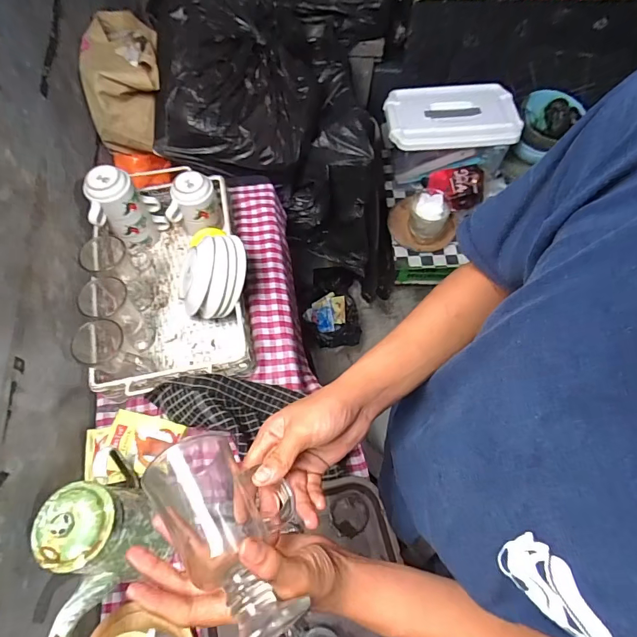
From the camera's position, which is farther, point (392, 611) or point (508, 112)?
point (508, 112)

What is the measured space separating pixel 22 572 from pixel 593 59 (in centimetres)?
191.8

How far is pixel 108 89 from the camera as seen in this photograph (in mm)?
847

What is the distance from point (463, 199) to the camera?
3.985 feet

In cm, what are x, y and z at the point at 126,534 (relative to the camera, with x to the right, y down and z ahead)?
(-24.4, 27.3, 51.4)

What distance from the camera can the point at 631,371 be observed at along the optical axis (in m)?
0.200

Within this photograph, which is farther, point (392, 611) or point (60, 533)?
point (60, 533)

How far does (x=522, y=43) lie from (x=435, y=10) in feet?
0.977

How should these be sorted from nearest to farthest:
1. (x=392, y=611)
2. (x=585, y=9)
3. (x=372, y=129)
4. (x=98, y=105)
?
(x=392, y=611)
(x=98, y=105)
(x=372, y=129)
(x=585, y=9)

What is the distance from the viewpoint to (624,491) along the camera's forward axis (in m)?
0.199

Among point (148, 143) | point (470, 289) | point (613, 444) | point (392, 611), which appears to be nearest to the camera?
point (613, 444)

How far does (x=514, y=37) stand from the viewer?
1.293 meters

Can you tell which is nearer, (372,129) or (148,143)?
(148,143)

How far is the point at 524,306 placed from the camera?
27.9 cm

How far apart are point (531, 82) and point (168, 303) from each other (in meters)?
1.423

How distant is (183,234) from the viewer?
0.866 m

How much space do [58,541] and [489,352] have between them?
512 millimetres

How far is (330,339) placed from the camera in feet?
4.622

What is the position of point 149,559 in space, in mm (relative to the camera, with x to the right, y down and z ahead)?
(-131, 187, 315)

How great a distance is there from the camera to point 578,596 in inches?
8.82

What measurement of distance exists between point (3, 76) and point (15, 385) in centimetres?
47.1

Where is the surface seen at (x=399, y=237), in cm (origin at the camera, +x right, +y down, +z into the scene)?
(25.9, -25.7, 129.4)

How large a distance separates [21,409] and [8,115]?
0.446 m
